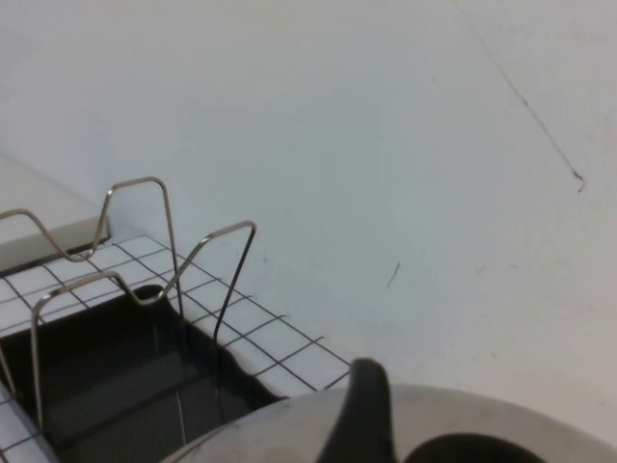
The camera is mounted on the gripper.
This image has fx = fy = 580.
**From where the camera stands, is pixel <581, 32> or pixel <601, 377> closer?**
Pixel <581, 32>.

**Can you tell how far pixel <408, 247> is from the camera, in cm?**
39.7 centimeters.

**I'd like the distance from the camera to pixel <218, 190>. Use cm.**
54.3 centimeters.

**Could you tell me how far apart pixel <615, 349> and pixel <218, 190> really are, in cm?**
35.4 centimeters.

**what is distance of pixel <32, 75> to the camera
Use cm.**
74.1 centimeters.

